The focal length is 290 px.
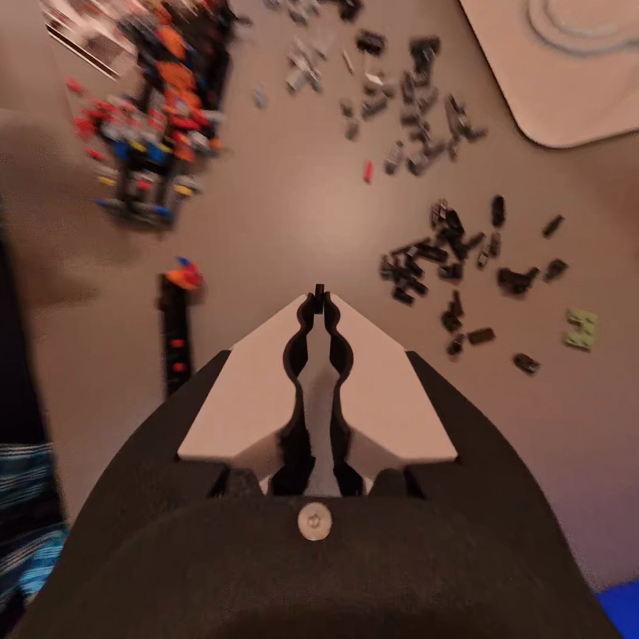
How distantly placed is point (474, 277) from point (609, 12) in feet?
0.81

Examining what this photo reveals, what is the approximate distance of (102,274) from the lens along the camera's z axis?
23.2cm

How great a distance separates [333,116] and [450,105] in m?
0.10

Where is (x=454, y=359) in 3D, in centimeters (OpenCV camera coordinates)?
(9.3, 2.8, 19.7)

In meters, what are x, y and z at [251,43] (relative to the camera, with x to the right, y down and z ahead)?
(-0.064, -0.255, 0.269)

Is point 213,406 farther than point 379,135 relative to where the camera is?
No

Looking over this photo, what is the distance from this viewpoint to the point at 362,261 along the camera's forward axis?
218 mm

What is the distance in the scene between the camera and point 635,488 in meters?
0.17

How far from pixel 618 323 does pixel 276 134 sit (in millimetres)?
292

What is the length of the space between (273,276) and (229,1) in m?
0.26

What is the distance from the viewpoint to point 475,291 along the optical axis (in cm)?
20.6

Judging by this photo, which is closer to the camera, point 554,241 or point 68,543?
point 68,543

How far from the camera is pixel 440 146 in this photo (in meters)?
0.23

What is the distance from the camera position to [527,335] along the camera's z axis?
196 millimetres

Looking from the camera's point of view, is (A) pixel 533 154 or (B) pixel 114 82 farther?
(B) pixel 114 82

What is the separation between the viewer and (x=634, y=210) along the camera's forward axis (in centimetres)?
20.9

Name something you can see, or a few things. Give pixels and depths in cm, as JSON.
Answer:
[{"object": "large orange-black model", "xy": [162, 103], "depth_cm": 23.9}]

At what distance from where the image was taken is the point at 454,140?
0.23 metres
